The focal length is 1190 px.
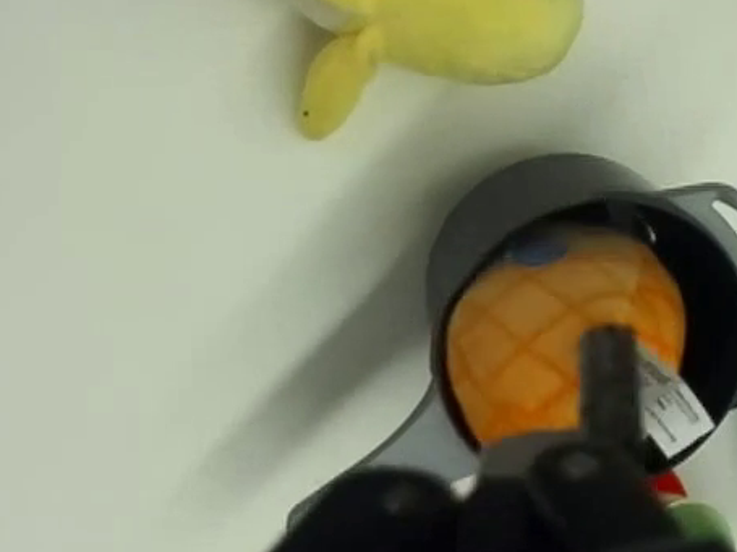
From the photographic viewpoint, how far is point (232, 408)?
486mm

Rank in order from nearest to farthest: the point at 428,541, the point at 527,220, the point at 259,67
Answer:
the point at 428,541 → the point at 527,220 → the point at 259,67

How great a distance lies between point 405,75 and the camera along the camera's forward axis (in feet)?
1.525

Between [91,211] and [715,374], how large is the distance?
0.784 feet

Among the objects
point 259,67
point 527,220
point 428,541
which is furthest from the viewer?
point 259,67

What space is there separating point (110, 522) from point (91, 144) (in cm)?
14.7

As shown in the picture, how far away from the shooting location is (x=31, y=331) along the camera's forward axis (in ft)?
1.547

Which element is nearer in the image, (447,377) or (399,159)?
(447,377)

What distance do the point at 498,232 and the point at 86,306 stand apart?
164 millimetres

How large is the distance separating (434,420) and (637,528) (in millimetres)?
312

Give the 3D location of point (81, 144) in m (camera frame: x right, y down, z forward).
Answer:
(-0.102, -0.048, 0.458)

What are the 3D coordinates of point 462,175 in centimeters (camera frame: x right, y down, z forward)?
(3.8, -4.0, 47.6)

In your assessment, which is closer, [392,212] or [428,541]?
[428,541]

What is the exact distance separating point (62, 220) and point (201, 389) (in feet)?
0.270

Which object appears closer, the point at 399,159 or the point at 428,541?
the point at 428,541

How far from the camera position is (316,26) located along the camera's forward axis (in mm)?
458

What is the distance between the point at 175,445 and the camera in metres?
0.487

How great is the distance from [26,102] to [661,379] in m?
0.247

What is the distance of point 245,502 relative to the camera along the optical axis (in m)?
0.495

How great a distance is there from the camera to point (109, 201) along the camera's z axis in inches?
18.27

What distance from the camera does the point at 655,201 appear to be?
39.2 cm

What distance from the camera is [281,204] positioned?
0.471 m

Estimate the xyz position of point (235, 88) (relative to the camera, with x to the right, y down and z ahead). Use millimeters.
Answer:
(-48, -71, 460)
